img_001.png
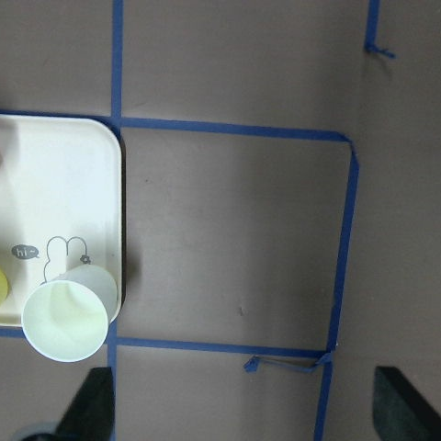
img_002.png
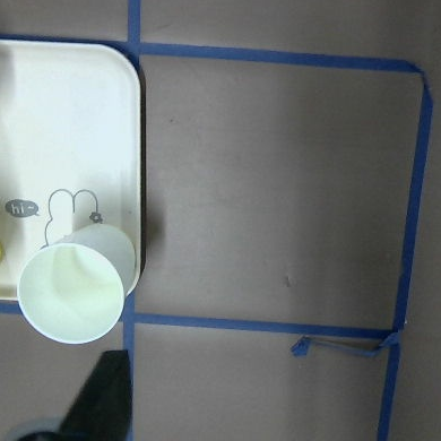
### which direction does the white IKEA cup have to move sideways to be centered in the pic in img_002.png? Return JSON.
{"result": "right"}

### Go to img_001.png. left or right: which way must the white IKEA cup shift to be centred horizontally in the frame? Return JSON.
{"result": "right"}

